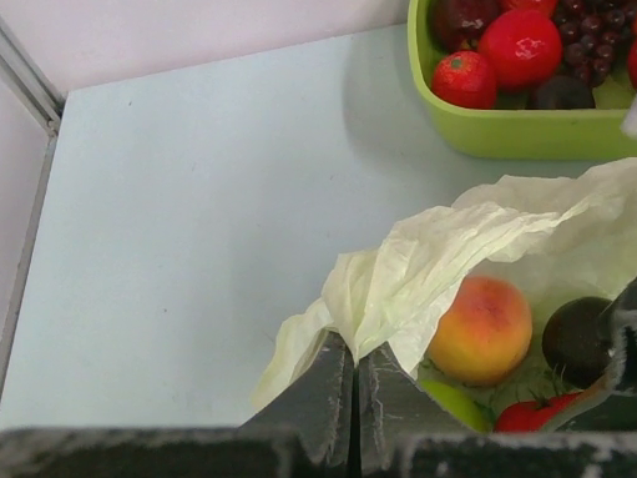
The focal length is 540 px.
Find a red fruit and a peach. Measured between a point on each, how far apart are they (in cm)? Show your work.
Red fruit: pixel (521, 48), depth ≈ 50.7 cm
Peach: pixel (480, 343), depth ≈ 35.9 cm
Gap in the image plane ≈ 27.0 cm
Depth gap = 50.7 − 35.9 = 14.8 cm
Total distance = √(gap in the image plane² + depth gap²) = √(27.0² + 14.8²) = 30.8 cm
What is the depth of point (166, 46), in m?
0.635
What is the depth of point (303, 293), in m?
0.471
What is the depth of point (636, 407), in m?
0.200
